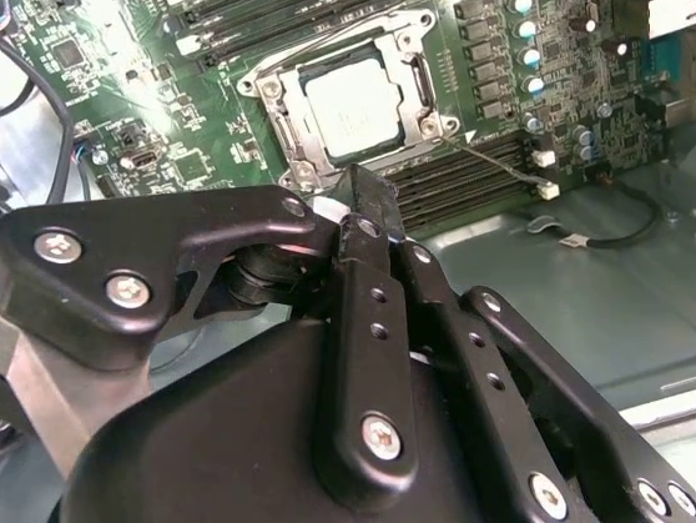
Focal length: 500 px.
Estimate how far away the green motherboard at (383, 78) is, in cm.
24.7
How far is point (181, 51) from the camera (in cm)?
22.4
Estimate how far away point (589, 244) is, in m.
0.248
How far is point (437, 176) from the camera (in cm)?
27.8
